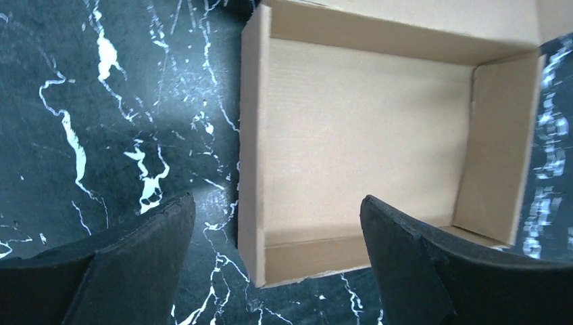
Query: does the gripper's pointing line pass within 5.1 centimeters of the box at pixel (390, 84)
Reply YES or NO.
Result: NO
Query: If the hand keeps moving straight where it points, how far until the fingertips are level with the box at pixel (390, 84) (cm)? Leave out the unit.
Result: 15.6
